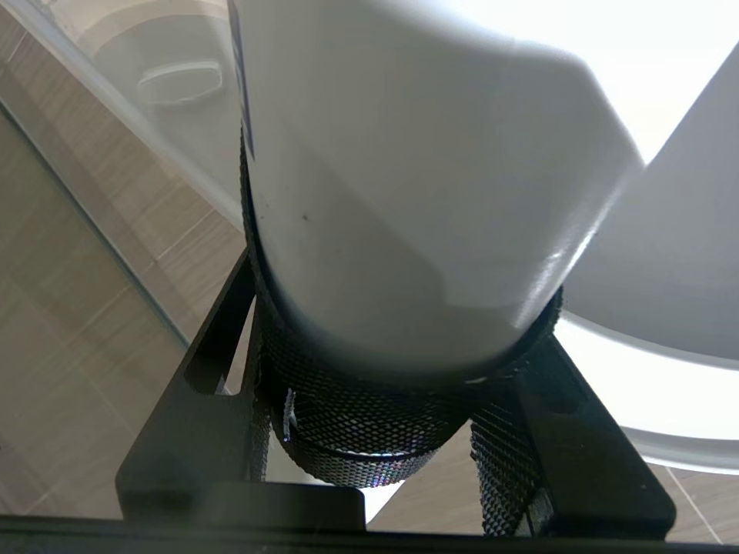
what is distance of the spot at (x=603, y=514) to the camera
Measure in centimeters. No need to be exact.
approximately 7 cm
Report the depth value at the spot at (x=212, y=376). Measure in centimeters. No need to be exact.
approximately 8 cm
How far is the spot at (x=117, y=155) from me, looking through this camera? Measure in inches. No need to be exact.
approximately 22 in
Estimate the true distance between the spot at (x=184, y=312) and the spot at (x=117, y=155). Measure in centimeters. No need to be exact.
approximately 20 cm
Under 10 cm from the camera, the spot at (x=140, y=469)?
yes
